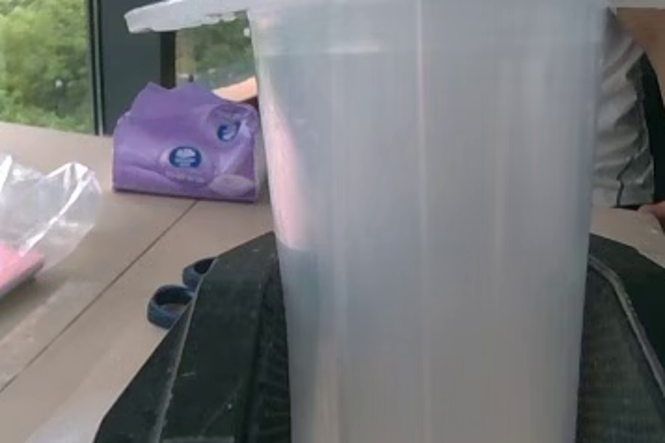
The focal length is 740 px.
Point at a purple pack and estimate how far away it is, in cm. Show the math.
Position in the image: (185, 142)
Edge pixels: (186, 196), (194, 84)
Size in the image = √((194 - 186)² + (196 - 84)²) = 112 px
True size ≈ 8.8 cm
Distance from the camera = focal length × true size / size in the image = 740 × 8.8 / 112 = 58.1 cm
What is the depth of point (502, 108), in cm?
6.8
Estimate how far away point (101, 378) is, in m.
0.37
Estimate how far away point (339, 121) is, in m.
0.07
